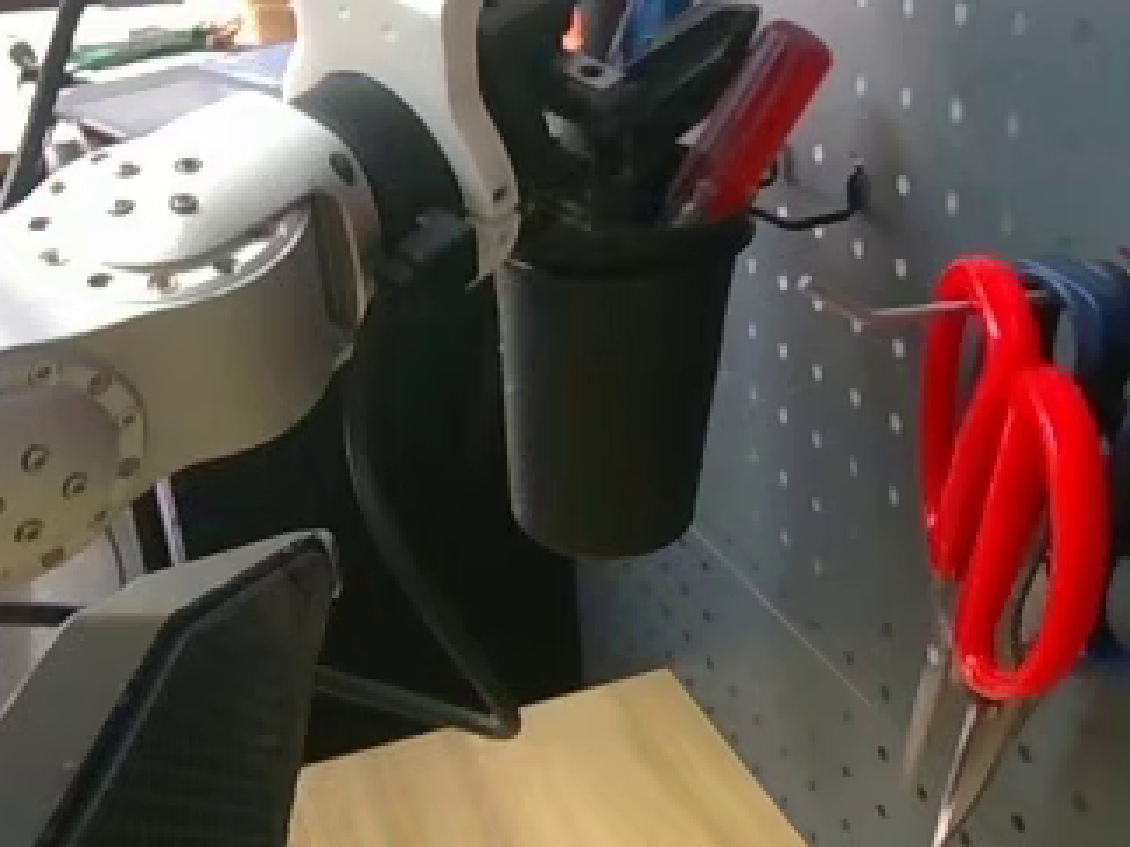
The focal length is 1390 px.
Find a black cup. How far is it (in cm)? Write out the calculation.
Position in the image: (627, 470)
Edges: (504, 399), (714, 386)
Span in the image = √((714 - 504)² + (399 - 386)²) = 210 px
True span ≈ 6.1 cm
Distance = focal length × true span / span in the image = 1390 × 6.1 / 210 = 40.4 cm
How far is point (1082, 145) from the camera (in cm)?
30.5
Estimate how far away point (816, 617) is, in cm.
50.2
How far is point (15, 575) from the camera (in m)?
0.25
